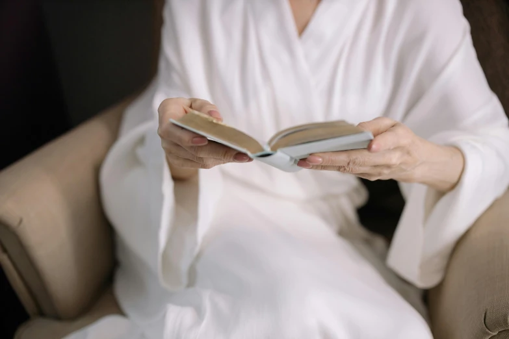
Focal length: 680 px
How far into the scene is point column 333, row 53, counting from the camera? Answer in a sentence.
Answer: The image puts point column 333, row 53 at a depth of 107.2 cm.
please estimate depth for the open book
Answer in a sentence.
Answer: The distance between the camera and the open book comes out to 78.6 cm.
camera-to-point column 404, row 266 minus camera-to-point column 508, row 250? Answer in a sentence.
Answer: Relative to the camera, point column 404, row 266 is deeper than point column 508, row 250 by 16.2 cm.
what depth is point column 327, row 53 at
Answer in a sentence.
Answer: Point column 327, row 53 has a depth from the camera of 107.0 cm.
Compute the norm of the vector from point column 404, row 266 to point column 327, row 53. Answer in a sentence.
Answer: Measured point to point, point column 404, row 266 and point column 327, row 53 are 35.9 cm apart.
